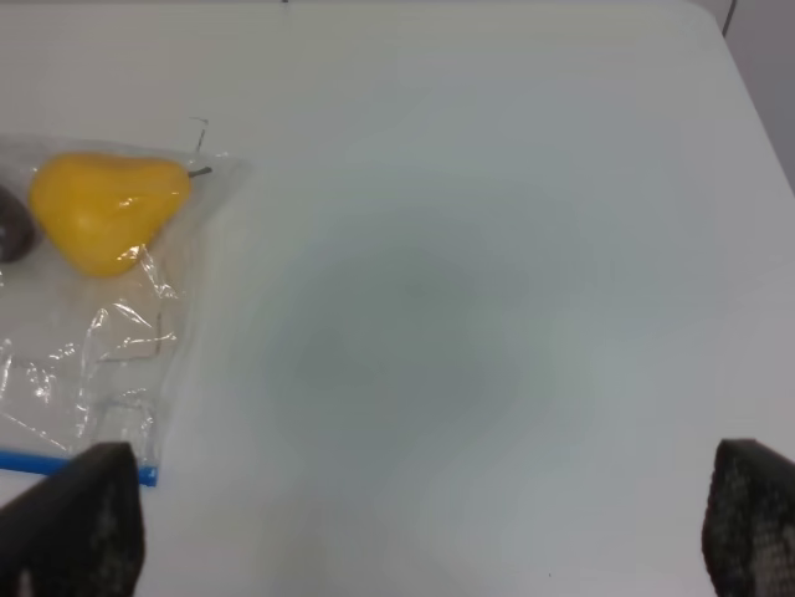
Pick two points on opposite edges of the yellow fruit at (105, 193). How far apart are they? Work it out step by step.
Physical span ≈ 7.7 cm
Edges: (60, 250), (135, 157)
Apparent span = √((135 - 60)² + (250 - 157)²) = 119 px
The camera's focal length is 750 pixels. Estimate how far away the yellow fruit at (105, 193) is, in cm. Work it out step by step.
Distance = focal length · physical span / apparent span = 750 · 7.7 / 119 = 48.5 cm
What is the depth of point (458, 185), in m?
0.54
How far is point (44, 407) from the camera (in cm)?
44.3
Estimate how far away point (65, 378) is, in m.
0.45
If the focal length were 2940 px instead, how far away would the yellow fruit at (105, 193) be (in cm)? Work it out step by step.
Distance = focal length · physical span / apparent span = 2940 · 7.7 / 119 = 190.2 cm
